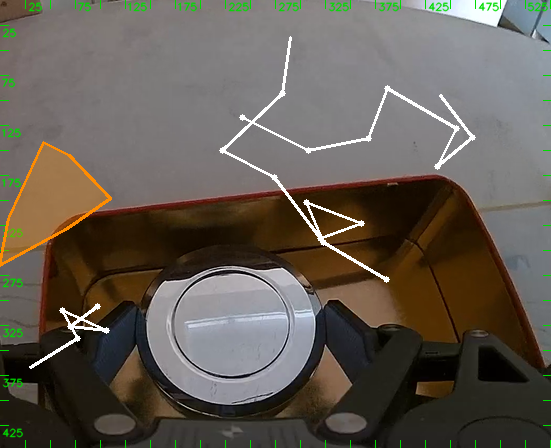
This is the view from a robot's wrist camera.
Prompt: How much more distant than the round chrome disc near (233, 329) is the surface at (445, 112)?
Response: My estimate is 0.177 m.

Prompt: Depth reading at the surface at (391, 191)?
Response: About 0.172 m.

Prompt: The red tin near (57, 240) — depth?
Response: That's 0.132 m.

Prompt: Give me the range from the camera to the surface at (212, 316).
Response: It's roughly 0.134 m from the lens.

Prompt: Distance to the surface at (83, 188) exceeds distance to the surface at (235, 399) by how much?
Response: 0.107 m.

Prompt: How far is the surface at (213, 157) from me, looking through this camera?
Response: About 0.247 m.

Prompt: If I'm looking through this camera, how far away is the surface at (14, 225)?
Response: Maybe 0.201 m.

